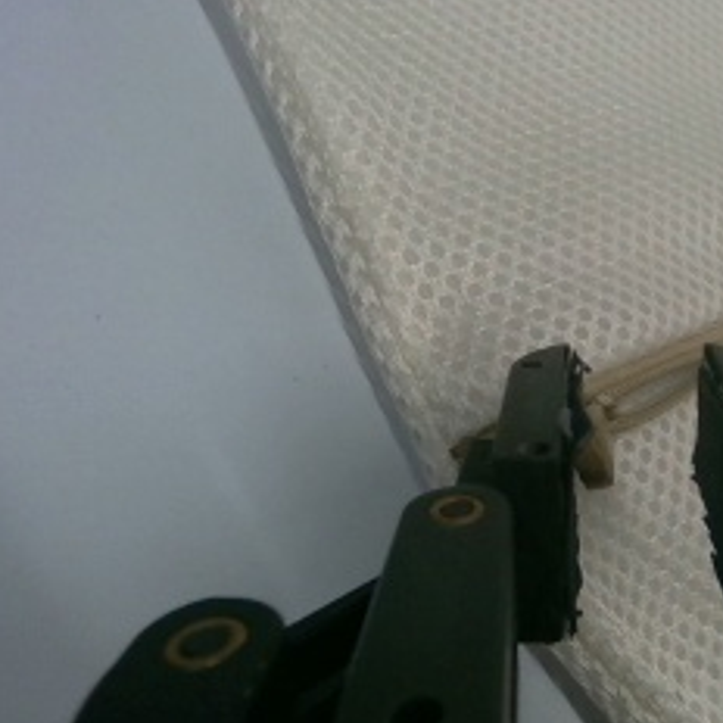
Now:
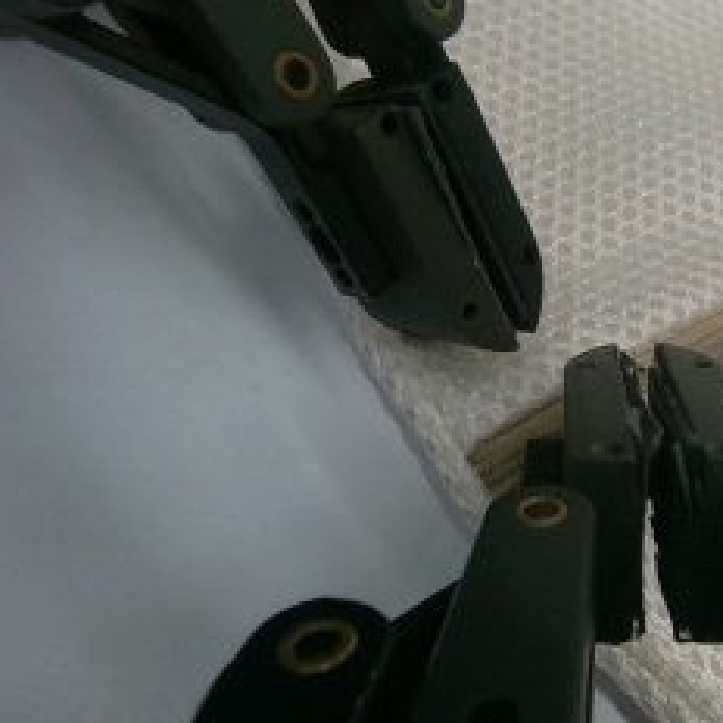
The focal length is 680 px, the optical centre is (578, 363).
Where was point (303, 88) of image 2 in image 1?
moved
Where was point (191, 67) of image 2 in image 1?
moved
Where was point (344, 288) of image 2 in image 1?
moved
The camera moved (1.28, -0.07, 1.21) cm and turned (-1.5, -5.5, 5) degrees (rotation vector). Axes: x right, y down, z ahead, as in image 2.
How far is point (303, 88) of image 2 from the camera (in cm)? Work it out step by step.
In image 1: it moved, so can't triangulate
Estimated depth: about 7.5 cm
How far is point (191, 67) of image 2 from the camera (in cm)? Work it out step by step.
In image 1: it moved, so can't triangulate
Estimated depth: about 7.5 cm
